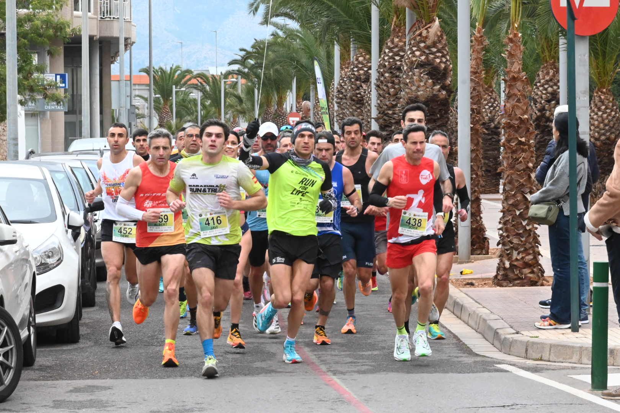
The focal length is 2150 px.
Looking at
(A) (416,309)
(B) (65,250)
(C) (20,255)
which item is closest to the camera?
(C) (20,255)

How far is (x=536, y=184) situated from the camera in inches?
1130

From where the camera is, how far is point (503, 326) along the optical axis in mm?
19812

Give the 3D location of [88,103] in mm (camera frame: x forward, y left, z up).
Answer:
(72437, 7466, 3472)

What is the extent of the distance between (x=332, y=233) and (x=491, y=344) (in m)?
1.78

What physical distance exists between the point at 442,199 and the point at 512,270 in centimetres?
774

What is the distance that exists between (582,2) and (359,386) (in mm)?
5444

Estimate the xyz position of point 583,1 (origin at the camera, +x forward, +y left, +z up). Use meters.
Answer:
(19.39, -2.47, 1.85)

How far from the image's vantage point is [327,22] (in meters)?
61.6

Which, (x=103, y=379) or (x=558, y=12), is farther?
(x=558, y=12)

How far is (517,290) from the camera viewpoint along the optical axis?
25.4m

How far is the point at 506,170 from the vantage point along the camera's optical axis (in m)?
27.0

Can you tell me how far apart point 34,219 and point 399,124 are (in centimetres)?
3082

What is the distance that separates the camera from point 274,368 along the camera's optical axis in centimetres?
1706

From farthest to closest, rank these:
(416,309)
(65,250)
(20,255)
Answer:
1. (416,309)
2. (65,250)
3. (20,255)

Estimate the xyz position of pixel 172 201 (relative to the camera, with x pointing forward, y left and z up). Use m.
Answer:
(17.20, 1.10, 0.04)

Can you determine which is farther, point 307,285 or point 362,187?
point 362,187

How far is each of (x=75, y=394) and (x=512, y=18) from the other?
606 inches

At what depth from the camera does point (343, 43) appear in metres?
77.7

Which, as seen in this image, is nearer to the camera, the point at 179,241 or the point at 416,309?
the point at 179,241

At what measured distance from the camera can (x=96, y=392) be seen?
15.1m

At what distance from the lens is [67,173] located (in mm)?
28078

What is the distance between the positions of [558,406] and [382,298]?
13.0 meters
